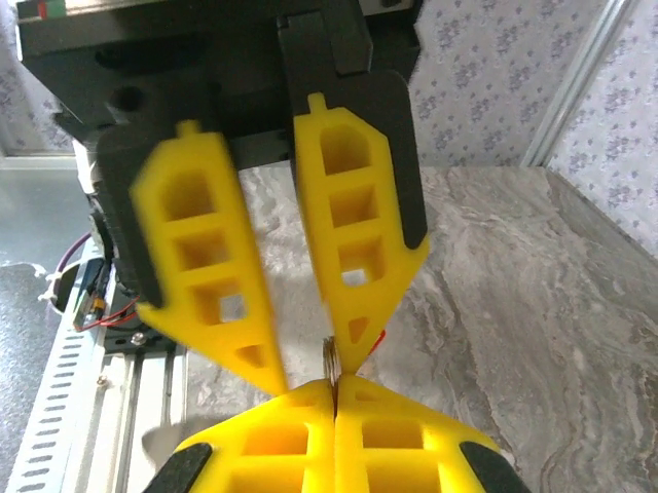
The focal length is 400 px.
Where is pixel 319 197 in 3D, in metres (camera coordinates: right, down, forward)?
(-0.002, -0.011, 0.087)

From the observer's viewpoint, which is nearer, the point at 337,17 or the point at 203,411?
the point at 337,17

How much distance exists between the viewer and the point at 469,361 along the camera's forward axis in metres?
0.46

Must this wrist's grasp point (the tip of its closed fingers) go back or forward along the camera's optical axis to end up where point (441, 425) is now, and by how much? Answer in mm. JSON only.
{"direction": "back", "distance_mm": 25}

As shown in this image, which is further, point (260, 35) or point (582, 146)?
point (582, 146)

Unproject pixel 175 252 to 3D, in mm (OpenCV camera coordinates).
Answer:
(-33, 1, 85)

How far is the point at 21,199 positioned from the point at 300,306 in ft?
1.42

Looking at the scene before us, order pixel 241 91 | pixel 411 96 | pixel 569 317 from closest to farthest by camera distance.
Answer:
1. pixel 241 91
2. pixel 569 317
3. pixel 411 96

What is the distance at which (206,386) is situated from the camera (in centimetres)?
39.4

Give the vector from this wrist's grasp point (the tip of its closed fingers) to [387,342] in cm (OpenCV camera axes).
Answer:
(6.4, 7.4, 36.7)

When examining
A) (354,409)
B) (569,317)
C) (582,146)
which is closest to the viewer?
(354,409)

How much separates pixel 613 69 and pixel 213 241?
897 millimetres

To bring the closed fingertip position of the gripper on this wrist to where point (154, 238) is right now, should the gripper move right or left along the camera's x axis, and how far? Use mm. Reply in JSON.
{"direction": "left", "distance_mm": 38}

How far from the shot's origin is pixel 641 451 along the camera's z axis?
40.0cm

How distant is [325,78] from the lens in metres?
0.09

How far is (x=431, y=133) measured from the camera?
2.623ft

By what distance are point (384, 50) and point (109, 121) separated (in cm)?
7.5

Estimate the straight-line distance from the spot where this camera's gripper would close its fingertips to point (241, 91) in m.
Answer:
0.08

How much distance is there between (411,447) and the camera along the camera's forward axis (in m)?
0.07

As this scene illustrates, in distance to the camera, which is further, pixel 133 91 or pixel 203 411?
pixel 203 411

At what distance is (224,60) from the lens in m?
0.09

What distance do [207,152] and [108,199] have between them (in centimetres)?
2.2

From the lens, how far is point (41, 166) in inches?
24.61

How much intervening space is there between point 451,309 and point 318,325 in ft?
0.57

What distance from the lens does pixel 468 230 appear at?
64.1 cm

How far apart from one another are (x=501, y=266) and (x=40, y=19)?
0.60 meters

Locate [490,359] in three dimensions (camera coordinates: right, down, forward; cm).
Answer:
(18.5, 13.0, 46.0)
